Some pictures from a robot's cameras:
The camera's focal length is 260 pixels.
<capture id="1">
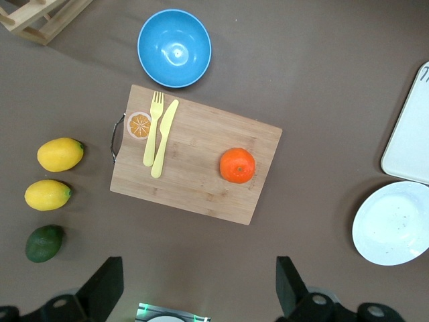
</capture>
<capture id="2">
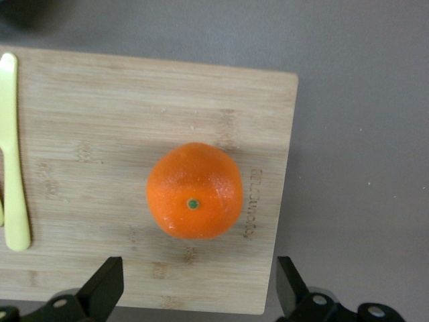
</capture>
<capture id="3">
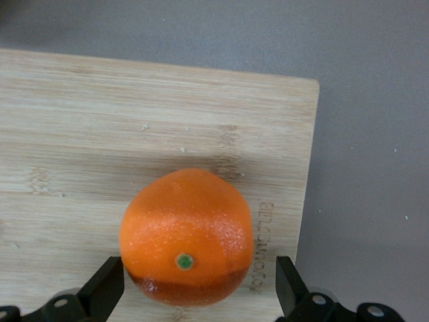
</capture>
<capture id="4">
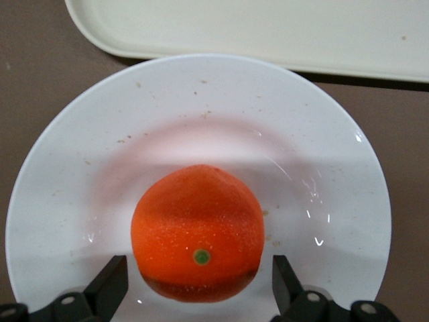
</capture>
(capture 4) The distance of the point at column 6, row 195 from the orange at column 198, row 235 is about 0.138m.
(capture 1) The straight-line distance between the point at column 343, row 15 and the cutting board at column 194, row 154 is 0.421m.
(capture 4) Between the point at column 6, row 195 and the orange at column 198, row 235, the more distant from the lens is the point at column 6, row 195.
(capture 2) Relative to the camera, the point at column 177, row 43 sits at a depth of 0.222m.
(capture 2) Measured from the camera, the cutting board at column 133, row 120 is 0.221m away.
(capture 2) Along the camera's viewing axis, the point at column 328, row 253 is 0.266m out.
